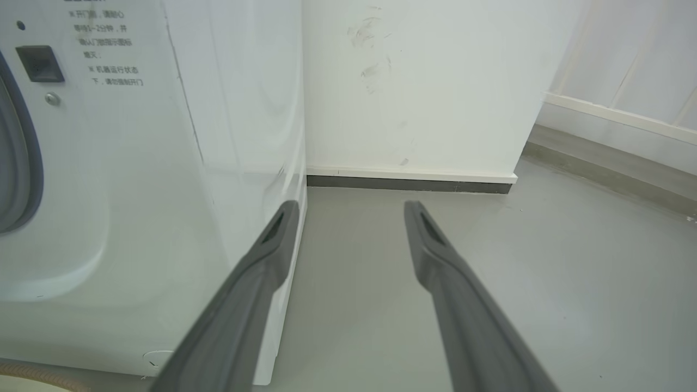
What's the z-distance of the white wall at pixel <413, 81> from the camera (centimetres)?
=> 74.0 centimetres
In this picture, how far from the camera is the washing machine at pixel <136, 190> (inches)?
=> 7.5 inches
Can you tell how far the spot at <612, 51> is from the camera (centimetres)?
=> 103.8 centimetres
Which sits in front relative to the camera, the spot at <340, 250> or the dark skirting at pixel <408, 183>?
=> The spot at <340, 250>
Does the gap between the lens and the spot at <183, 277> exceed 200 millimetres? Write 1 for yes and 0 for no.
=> 1
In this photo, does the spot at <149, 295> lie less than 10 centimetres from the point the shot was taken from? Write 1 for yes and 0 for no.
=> 0
